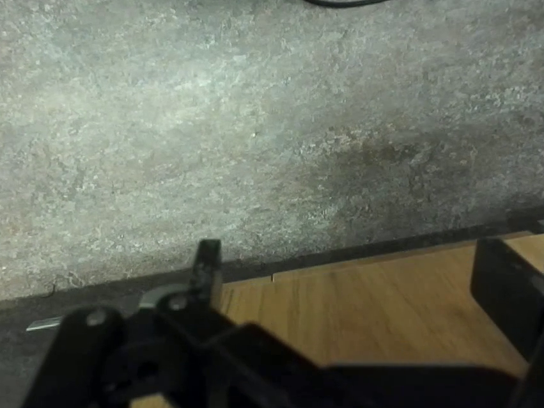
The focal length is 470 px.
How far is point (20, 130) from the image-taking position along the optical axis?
0.985 metres

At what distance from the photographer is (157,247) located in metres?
1.040

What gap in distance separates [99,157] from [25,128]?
0.170 m

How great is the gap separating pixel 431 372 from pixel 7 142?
109.6 cm

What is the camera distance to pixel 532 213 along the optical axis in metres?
0.900

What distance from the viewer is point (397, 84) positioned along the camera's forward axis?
863mm

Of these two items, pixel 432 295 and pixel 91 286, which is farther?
pixel 91 286

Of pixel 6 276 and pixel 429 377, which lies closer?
pixel 429 377

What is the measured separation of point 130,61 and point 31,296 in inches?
23.81

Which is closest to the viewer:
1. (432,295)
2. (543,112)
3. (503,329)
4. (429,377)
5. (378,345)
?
(429,377)

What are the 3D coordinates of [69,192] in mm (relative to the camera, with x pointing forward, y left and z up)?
(1017, 446, 26)

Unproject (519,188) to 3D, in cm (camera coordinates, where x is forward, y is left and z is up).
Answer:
(88.8, -45.7, 2.8)

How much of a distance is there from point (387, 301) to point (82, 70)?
0.738 m

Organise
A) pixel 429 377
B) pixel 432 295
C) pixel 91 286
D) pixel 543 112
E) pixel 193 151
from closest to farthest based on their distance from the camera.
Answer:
pixel 429 377
pixel 432 295
pixel 543 112
pixel 193 151
pixel 91 286

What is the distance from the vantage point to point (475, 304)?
63.2cm

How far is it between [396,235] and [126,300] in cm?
54.5

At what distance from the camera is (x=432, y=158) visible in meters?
0.890

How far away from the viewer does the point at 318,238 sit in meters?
0.980

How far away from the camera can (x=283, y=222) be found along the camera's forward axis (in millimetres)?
984

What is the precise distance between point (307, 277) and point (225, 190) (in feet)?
0.895

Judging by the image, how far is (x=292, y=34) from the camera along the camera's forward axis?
0.872 metres

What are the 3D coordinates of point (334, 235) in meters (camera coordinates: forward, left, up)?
(0.970, -0.126, -0.063)

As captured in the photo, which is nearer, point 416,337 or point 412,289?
point 416,337
